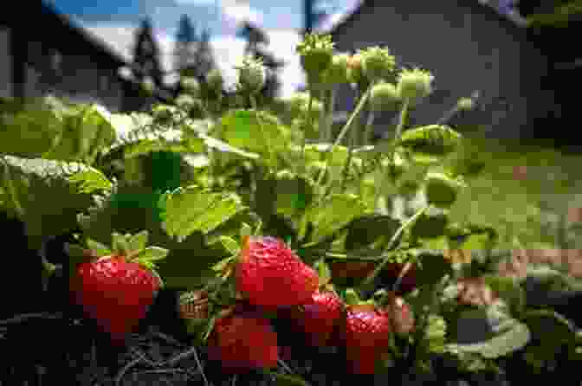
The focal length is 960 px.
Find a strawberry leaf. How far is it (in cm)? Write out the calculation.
Pixel: (197, 210)
Edges: (165, 216), (242, 203)
Span in the image = √((242 - 165)² + (216 - 203)²) = 78 px
True span ≈ 3.2 cm
Distance = focal length × true span / span in the image = 960 × 3.2 / 78 = 39.4 cm
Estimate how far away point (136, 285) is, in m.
0.374
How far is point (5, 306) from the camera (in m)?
0.396
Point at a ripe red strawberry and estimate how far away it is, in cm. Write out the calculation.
Pixel: (114, 293)
Edges: (76, 267), (145, 314)
Span in the image = √((145 - 76)² + (314 - 267)²) = 83 px
True span ≈ 3.2 cm
Distance = focal length × true span / span in the image = 960 × 3.2 / 83 = 37.0 cm
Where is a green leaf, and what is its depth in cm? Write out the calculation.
Pixel: (496, 343)
Edges: (446, 350), (530, 335)
Span in the image = √((530 - 446)² + (350 - 335)²) = 85 px
True span ≈ 4.6 cm
Distance = focal length × true span / span in the image = 960 × 4.6 / 85 = 52.0 cm
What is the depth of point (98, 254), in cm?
38.0
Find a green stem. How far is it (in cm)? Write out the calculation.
Pixel: (343, 133)
Edges: (317, 184), (369, 88)
Span in the image = √((369 - 317)² + (184 - 88)²) = 109 px
True span ≈ 5.2 cm
Distance = focal length × true span / span in the image = 960 × 5.2 / 109 = 45.8 cm
